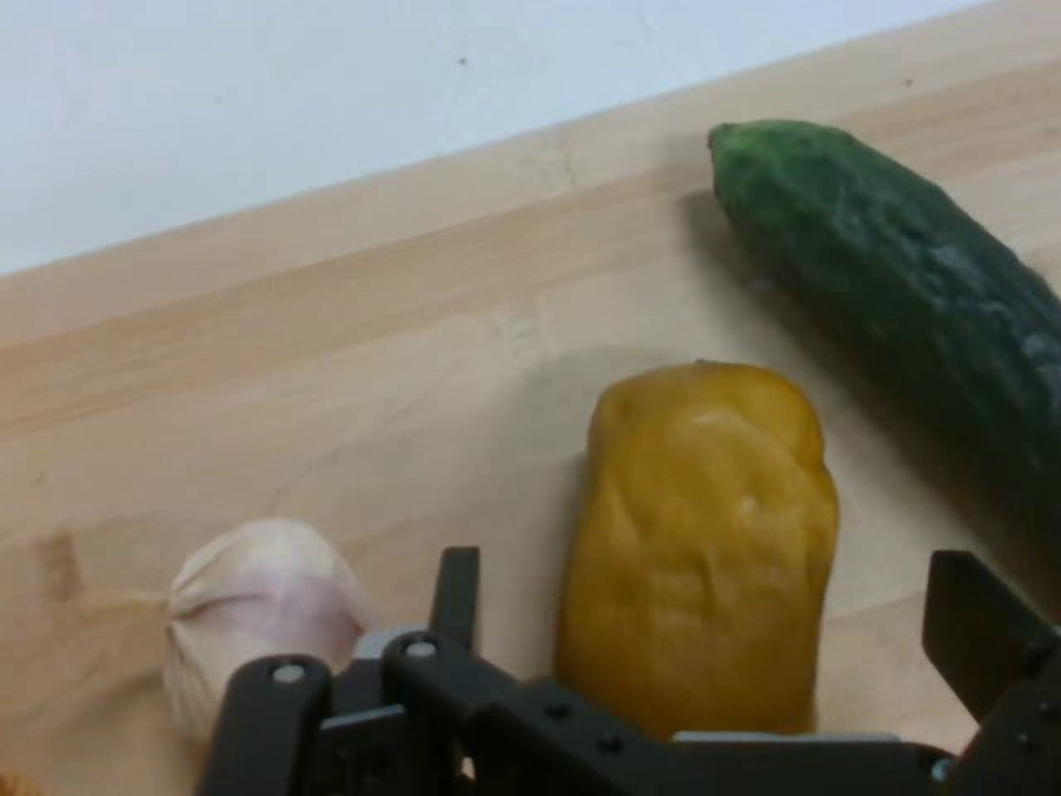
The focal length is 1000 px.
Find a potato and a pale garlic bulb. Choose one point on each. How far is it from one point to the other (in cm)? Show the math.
Potato: pixel (700, 539), depth ≈ 19.4 cm
Pale garlic bulb: pixel (266, 606), depth ≈ 20.3 cm
Offset across the image ≈ 8.7 cm
Depth offset = 20.3 − 19.4 = 0.9 cm
Distance = √(offset across the image² + depth offset²) = √(8.7² + 0.9²) = 8.7 cm
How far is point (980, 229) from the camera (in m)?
0.219
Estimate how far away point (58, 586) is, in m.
0.247
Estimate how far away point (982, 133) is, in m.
0.269
